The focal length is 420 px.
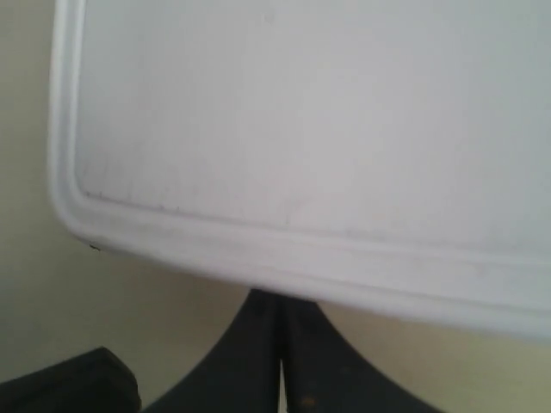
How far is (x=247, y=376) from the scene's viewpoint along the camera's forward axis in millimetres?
71

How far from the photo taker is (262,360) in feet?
0.251

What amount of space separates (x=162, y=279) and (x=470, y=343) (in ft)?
0.491

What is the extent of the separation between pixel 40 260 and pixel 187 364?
0.141 meters

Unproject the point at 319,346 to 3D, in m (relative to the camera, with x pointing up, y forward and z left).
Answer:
(-0.030, 0.081, -0.009)

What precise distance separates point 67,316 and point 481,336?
0.236m

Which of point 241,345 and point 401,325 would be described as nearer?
point 241,345

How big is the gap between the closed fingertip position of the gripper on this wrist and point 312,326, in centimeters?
3.3

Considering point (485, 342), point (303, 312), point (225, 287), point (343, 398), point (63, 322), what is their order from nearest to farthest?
point (343, 398)
point (303, 312)
point (485, 342)
point (225, 287)
point (63, 322)

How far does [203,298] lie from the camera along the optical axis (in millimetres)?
211

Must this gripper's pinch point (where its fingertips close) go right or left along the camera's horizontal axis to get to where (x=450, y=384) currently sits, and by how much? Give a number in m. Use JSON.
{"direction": "right", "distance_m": 0.060}

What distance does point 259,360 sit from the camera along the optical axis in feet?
0.250

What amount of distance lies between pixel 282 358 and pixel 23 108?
0.962 feet

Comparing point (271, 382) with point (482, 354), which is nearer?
point (271, 382)

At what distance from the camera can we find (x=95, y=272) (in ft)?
0.841

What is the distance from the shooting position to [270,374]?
73mm

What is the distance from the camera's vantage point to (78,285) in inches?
10.38

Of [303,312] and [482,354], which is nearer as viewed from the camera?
[303,312]

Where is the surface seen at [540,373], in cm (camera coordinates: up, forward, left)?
(-5.8, 13.5, -8.4)

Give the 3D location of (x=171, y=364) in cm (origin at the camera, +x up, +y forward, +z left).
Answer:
(-8.9, 21.9, 5.3)

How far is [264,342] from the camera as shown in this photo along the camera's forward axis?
0.271ft

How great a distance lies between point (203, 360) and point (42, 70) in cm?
28.9

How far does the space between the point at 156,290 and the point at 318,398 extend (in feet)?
0.593

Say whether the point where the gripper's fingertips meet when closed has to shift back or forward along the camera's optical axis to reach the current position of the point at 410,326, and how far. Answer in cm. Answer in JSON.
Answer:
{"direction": "forward", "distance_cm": 3.7}

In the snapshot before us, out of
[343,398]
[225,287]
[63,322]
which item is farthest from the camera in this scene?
[63,322]

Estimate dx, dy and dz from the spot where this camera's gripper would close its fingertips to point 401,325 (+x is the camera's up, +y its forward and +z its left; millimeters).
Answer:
(-17, 38, -46)

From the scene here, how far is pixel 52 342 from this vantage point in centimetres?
27.5
